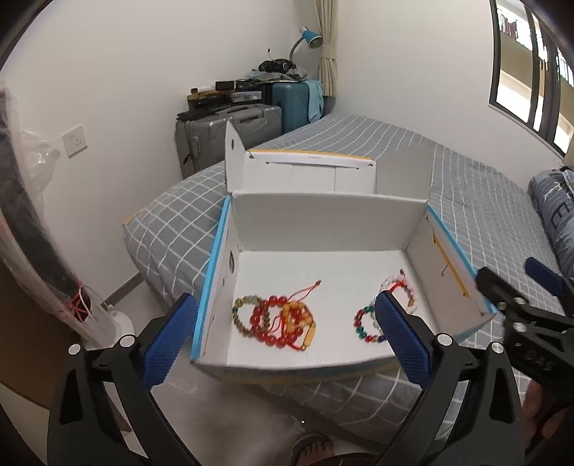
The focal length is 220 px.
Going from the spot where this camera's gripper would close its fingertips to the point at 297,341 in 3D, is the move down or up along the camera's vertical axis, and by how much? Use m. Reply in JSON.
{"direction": "down", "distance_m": 0.105}

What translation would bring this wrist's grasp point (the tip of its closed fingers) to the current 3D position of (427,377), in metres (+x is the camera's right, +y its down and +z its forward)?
(0.050, 0.015, -0.078)

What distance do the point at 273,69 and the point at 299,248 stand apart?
1.024 meters

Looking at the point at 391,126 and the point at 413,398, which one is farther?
the point at 391,126

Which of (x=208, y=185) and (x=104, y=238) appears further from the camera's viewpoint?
(x=104, y=238)

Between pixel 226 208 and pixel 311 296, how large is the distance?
17.7 centimetres

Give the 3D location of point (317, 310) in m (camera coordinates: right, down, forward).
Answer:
(0.046, 0.108, 0.304)

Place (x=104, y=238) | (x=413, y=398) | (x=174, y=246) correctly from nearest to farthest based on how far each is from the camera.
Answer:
(x=413, y=398) < (x=174, y=246) < (x=104, y=238)

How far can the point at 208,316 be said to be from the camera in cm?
18.4

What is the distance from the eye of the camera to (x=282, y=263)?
368 mm

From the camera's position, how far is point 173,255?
0.373 metres

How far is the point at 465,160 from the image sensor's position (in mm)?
878

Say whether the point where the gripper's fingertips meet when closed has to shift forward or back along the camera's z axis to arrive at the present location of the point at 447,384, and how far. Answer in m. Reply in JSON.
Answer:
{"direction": "back", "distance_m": 0.089}

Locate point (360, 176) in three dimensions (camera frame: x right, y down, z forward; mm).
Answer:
(193, -153, 537)

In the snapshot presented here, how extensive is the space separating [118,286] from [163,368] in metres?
1.089

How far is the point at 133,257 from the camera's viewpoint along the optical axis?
41.9 centimetres

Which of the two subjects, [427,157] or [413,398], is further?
[427,157]

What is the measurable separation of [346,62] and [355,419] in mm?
1571

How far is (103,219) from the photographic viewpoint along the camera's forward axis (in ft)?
2.193

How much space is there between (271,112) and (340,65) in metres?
0.660

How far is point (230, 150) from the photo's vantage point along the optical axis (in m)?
0.322

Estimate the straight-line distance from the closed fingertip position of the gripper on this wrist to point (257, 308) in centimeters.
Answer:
17.8

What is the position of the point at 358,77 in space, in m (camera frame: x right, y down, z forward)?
(0.443, -0.957, 1.035)

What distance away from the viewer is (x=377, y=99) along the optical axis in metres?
1.061

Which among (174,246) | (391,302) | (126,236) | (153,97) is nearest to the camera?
(391,302)

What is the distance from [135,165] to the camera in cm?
71.0

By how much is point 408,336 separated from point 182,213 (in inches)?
18.50
